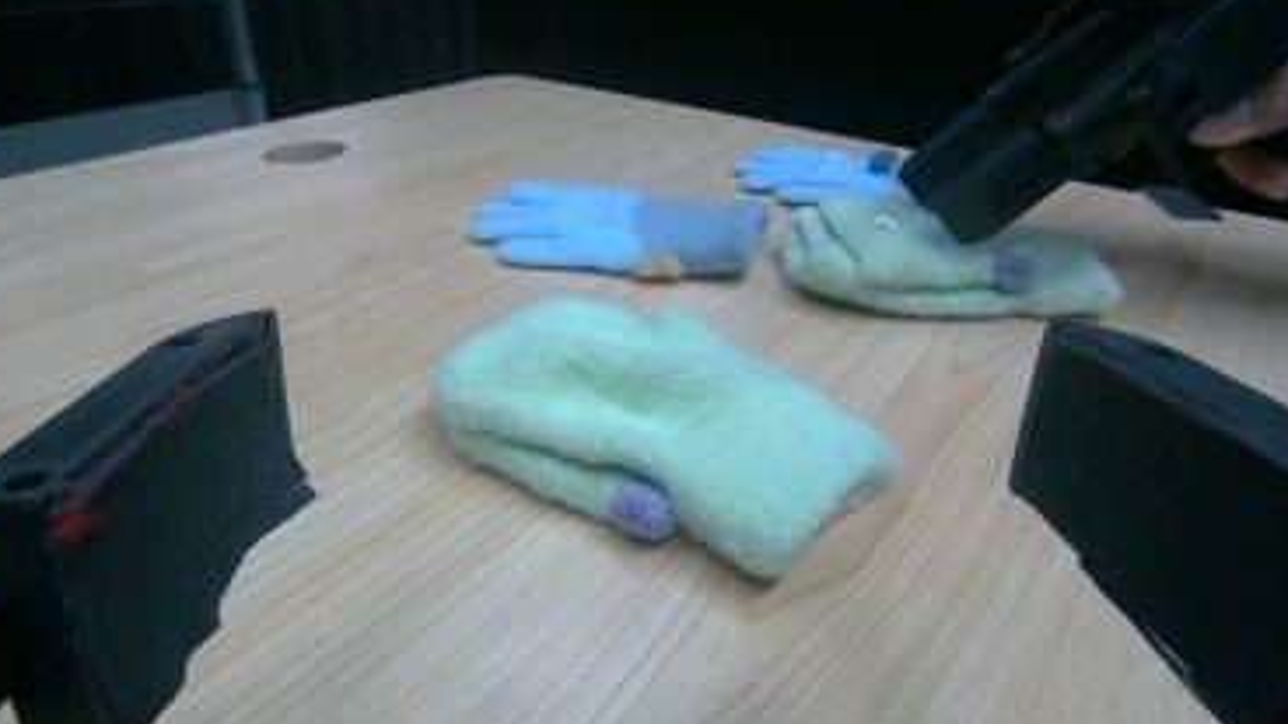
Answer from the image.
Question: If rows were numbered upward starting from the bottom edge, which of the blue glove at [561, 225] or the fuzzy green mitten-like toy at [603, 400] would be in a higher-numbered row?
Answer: the blue glove

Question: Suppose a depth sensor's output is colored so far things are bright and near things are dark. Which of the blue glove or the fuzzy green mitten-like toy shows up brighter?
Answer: the blue glove

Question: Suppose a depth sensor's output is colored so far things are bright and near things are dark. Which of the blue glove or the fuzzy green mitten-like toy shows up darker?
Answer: the fuzzy green mitten-like toy

